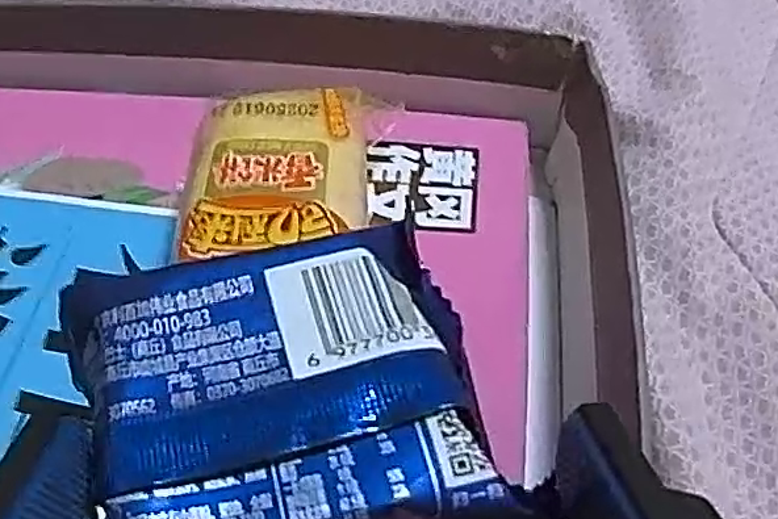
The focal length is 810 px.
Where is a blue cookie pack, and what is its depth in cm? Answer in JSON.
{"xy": [288, 435], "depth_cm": 11.3}
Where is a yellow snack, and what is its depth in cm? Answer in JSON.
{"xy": [281, 162], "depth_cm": 17.9}
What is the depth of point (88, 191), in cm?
21.8
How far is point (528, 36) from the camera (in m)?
0.218
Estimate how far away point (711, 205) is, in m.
0.199
